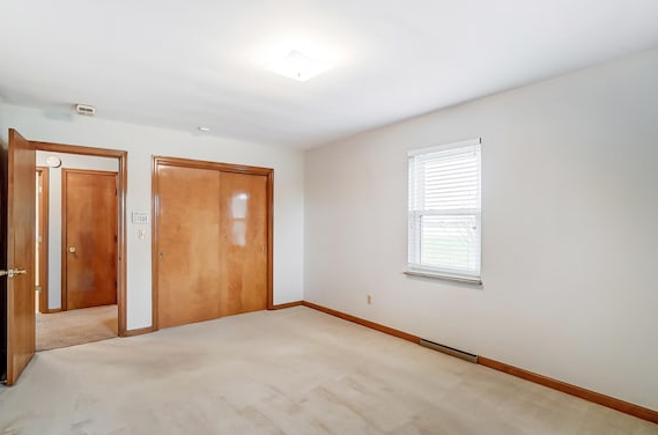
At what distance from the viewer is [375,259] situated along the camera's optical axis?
14.2ft

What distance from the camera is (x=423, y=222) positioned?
3755 millimetres

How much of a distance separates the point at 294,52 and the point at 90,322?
4.39 m

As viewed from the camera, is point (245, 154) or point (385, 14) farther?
point (245, 154)

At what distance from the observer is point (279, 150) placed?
5.33 metres

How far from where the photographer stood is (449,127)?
350 centimetres

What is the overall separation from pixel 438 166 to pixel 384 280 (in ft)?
4.87

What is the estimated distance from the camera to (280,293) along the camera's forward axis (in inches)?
210

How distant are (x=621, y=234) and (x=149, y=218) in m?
4.57

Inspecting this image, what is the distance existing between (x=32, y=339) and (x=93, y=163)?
9.58ft

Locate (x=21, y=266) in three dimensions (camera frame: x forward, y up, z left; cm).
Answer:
(291, -41, 258)

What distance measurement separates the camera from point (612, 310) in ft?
8.18

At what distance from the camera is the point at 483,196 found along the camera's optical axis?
3.23 meters

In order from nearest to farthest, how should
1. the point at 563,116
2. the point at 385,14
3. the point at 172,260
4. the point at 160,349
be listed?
1. the point at 385,14
2. the point at 563,116
3. the point at 160,349
4. the point at 172,260

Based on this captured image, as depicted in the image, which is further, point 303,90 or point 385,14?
point 303,90

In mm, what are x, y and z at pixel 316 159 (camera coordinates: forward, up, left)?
(5312, 886, 194)

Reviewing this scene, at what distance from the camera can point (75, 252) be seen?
5200 millimetres

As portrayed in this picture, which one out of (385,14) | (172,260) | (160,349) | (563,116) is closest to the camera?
(385,14)

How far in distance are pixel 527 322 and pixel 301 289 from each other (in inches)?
133

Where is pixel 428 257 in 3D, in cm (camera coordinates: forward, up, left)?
(371, -43, -106)

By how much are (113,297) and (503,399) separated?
5.60 metres

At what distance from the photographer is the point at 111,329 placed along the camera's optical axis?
4.27 m

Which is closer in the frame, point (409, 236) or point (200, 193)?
point (409, 236)
